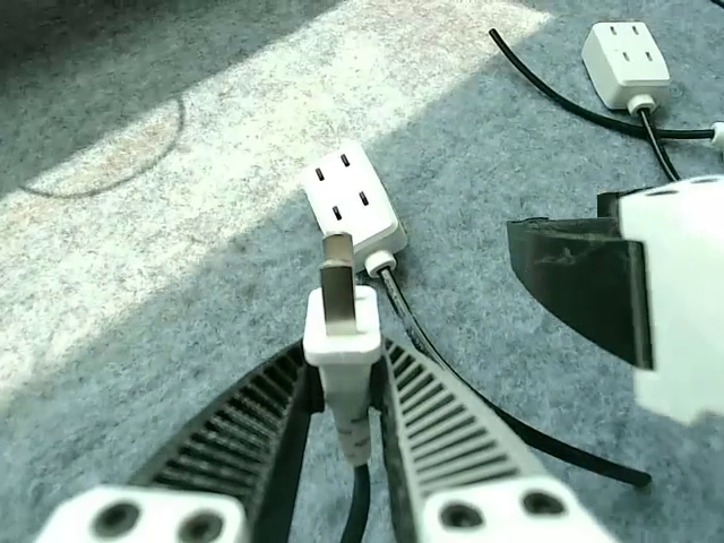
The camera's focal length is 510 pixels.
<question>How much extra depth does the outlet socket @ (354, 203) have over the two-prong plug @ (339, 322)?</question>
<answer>By about 98 millimetres.</answer>
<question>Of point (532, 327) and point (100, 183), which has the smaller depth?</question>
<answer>That's point (532, 327).</answer>
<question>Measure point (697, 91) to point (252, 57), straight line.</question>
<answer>Somewhere around 243 millimetres.</answer>
